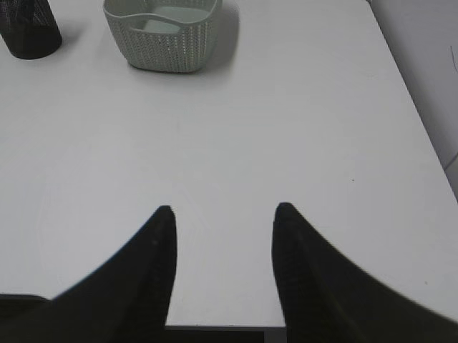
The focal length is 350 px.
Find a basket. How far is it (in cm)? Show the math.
Location: (161, 35)
Endpoints: (113, 36), (216, 36)
Span in the image = 216 − 113 = 103 px
True span ≈ 13.7 cm
Depth = focal length × true span ÷ span in the image = 350 × 13.7 ÷ 103 = 46.6 cm
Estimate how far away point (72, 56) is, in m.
0.53
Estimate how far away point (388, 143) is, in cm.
44.2
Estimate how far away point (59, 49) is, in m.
0.54
